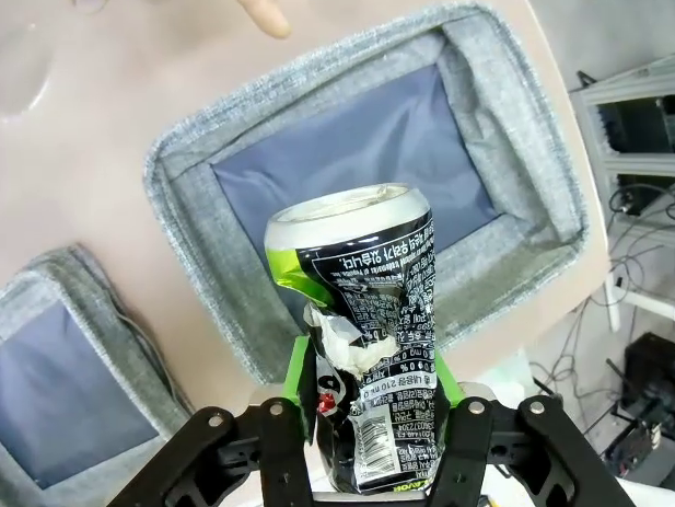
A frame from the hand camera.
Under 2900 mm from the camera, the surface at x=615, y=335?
Yes.
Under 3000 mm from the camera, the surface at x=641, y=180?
Yes.
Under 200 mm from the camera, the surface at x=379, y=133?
No.
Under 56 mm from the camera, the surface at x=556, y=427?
No.
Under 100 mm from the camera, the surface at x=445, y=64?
No.
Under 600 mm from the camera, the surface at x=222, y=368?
Yes.
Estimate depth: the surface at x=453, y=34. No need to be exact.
Its depth is about 268 mm.
